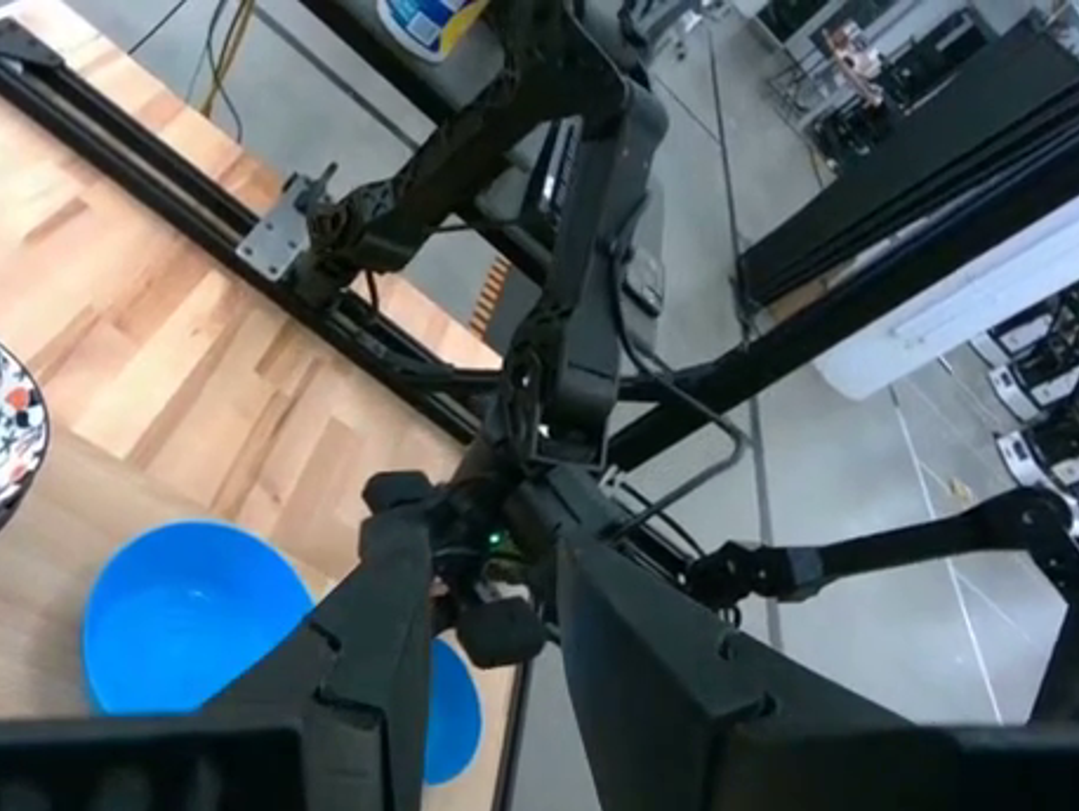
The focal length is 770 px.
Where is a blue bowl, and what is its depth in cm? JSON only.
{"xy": [201, 599], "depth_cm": 41.6}
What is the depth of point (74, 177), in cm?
71.3
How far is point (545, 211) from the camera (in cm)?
108.5
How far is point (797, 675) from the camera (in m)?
0.066
